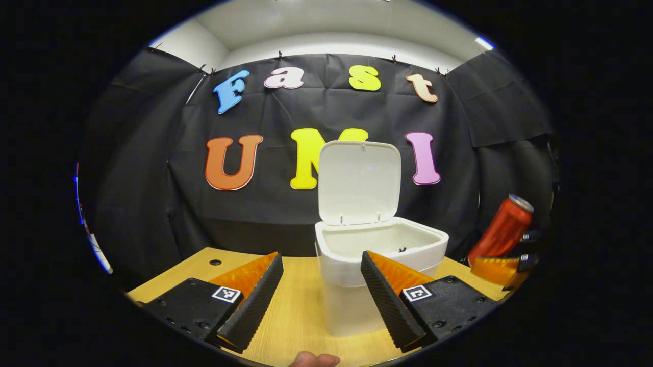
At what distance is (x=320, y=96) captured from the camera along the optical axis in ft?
2.217

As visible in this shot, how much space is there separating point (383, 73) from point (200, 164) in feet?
3.743

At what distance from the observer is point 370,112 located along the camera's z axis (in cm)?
69.0

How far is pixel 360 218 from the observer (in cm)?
32.8

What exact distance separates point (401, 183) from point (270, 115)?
68.0 centimetres

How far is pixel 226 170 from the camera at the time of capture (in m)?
0.611

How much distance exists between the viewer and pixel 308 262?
22.34 inches

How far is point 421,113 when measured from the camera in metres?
0.672

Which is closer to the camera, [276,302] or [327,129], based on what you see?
[276,302]

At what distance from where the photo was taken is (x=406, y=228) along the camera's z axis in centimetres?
29.1

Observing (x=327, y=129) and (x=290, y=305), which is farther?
(x=327, y=129)

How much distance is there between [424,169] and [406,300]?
742mm

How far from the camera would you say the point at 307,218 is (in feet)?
2.023

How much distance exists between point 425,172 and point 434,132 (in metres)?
0.259

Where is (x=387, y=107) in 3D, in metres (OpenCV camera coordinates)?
(0.324, -0.462, 0.692)

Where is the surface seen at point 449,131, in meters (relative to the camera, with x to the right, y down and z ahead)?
(0.674, -0.346, 0.637)

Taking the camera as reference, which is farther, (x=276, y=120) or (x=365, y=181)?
(x=276, y=120)
